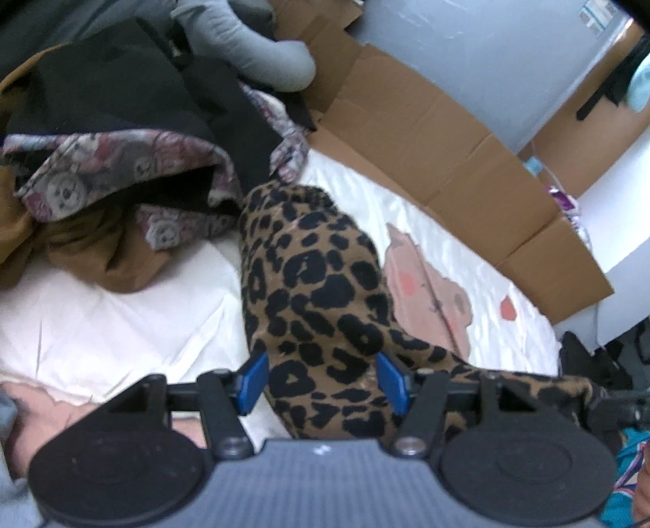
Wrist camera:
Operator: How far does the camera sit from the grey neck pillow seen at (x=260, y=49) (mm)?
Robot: The camera is 322 mm from the grey neck pillow seen at (x=260, y=49).
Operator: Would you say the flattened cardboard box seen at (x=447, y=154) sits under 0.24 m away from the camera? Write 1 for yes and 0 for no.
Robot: 0
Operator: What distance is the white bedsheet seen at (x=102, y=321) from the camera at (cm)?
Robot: About 19.2 cm.
